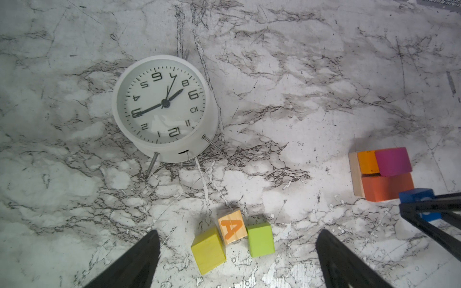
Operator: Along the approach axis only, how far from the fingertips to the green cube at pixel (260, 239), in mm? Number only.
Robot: 67
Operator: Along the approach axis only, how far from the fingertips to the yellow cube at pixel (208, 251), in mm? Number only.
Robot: 48
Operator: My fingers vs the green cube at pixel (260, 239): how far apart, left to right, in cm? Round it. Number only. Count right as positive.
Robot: 3
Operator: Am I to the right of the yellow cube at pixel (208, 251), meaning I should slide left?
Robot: yes
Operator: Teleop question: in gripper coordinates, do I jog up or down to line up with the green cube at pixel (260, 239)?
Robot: down
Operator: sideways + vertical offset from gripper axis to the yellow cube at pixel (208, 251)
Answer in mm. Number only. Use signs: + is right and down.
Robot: (-30, 85)
